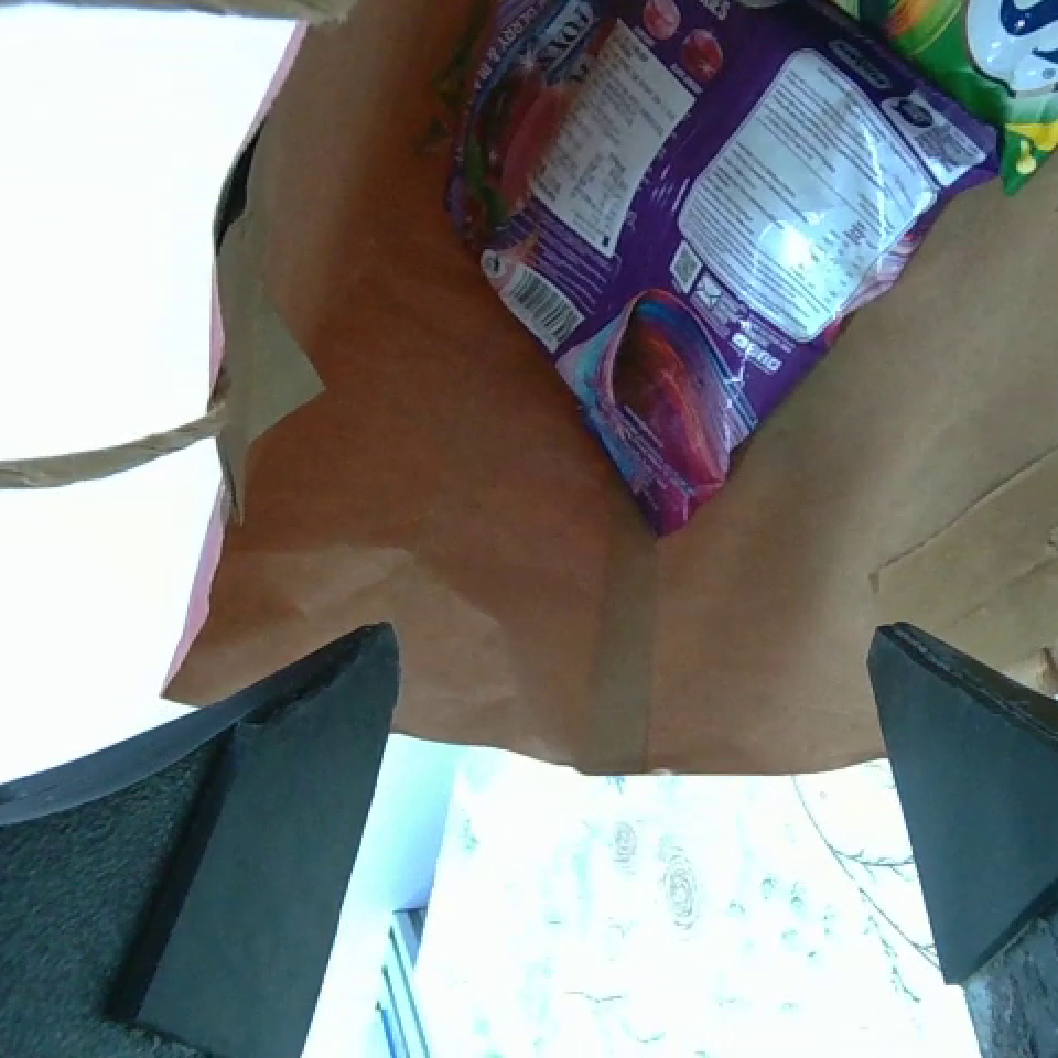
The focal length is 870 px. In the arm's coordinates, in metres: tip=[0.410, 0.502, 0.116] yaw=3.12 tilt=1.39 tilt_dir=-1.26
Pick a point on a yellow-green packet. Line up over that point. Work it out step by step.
Yellow-green packet: at (1028, 45)
Where the gripper would land: (1027, 689)
Gap right in the picture ≈ 0.042 m
Gap up in the picture ≈ 0.139 m
Picture right, in the arm's axes = (cos(yaw), sin(yaw)) = (cos(3.12), sin(3.12)) = (-1.000, 0.022)
Picture up, in the arm's axes = (-sin(yaw), cos(yaw)) = (-0.022, -1.000)
Move = gap right × picture right + gap up × picture up = 0.042 × (-1.000, 0.022) + 0.139 × (-0.022, -1.000) = (-0.045, -0.138) m
New position = tip + move = (0.410, 0.502) + (-0.045, -0.138) = (0.365, 0.364) m
Length of the move = √((-0.045)² + (-0.138)²) = 0.145 m
Already lined up (within 0.02 m)? 0.145 ≥ 0.02, so no
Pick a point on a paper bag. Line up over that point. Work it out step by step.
Paper bag: at (474, 596)
Where the gripper would land: (1027, 689)
Gap right in the picture ≈ -0.118 m
Gap up in the picture ≈ 0.036 m
Picture right, in the arm's axes = (cos(yaw), sin(yaw)) = (cos(3.12), sin(3.12)) = (-1.000, 0.022)
Picture up, in the arm's axes = (-sin(yaw), cos(yaw)) = (-0.022, -1.000)
Move = gap right × picture right + gap up × picture up = -0.118 × (-1.000, 0.022) + 0.036 × (-0.022, -1.000) = (0.117, -0.039) m
New position = tip + move = (0.410, 0.502) + (0.117, -0.039) = (0.527, 0.463) m
Length of the move = √(0.117² + (-0.039)²) = 0.123 m
Already lined up (within 0.02 m)? 0.123 ≥ 0.02, so no
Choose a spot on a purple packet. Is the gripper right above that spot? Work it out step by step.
Purple packet: at (695, 199)
Where the gripper would land: (1027, 689)
Gap right in the picture ≈ -0.051 m
Gap up in the picture ≈ 0.151 m
Picture right, in the arm's axes = (cos(yaw), sin(yaw)) = (cos(3.12), sin(3.12)) = (-1.000, 0.022)
Picture up, in the arm's axes = (-sin(yaw), cos(yaw)) = (-0.022, -1.000)
Move = gap right × picture right + gap up × picture up = -0.051 × (-1.000, 0.022) + 0.151 × (-0.022, -1.000) = (0.048, -0.152) m
New position = tip + move = (0.410, 0.502) + (0.048, -0.152) = (0.458, 0.350) m
Length of the move = √(0.048² + (-0.152)²) = 0.159 m
Lined up (within 0.02 m)? 0.159 ≥ 0.02, so no
